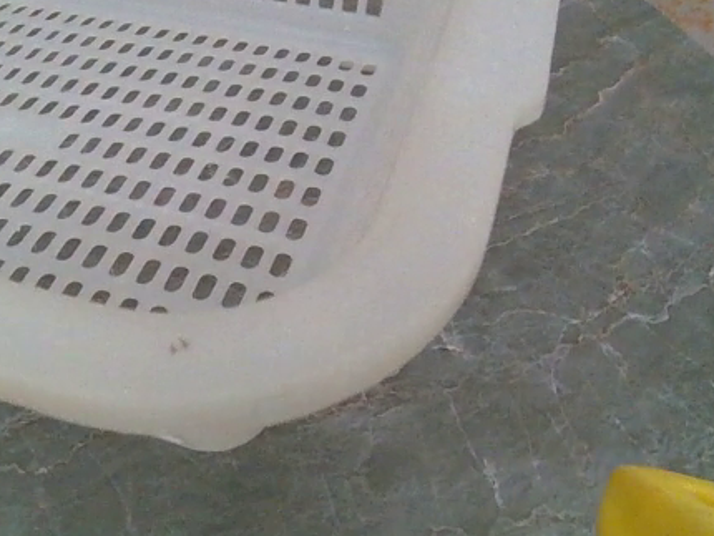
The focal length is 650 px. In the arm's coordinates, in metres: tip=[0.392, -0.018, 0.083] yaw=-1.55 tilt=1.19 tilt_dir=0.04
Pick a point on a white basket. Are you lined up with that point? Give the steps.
White basket: at (118, 145)
Going straight down, the gripper lands at: (273, 499)
Gap right in the image ≈ -0.060 m
Gap up in the image ≈ 0.156 m
Image right, in the arm's axes = (cos(yaw), sin(yaw)) = (cos(-1.55), sin(-1.55)) = (0.021, -1.000)
Image up, in the arm's axes = (-sin(yaw), cos(yaw)) = (1.000, 0.021)
Move = gap right · image right + gap up · image up = -0.060 · (0.021, -1.000) + 0.156 · (1.000, 0.021) = (0.155, 0.063) m
New position = tip + move = (0.392, -0.018) + (0.155, 0.063) = (0.547, 0.045) m
Distance to move = √(0.155² + 0.063²) = 0.167 m
Lined up (within 0.02 m)? 0.167 ≥ 0.02, so no
